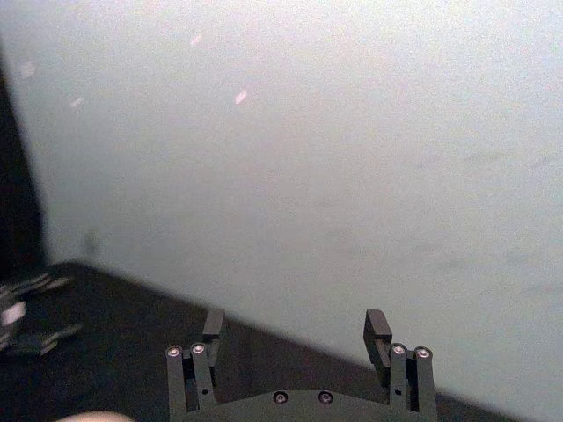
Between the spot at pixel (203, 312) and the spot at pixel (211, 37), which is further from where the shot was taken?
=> spot at pixel (203, 312)
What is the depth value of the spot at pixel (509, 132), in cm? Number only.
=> 32.8
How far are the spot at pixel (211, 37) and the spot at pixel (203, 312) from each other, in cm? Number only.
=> 43.8
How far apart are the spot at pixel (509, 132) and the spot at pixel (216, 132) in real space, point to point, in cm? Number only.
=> 37.5
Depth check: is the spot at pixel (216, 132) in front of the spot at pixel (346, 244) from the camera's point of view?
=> no
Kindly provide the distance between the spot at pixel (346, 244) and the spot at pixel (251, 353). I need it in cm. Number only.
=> 20.7
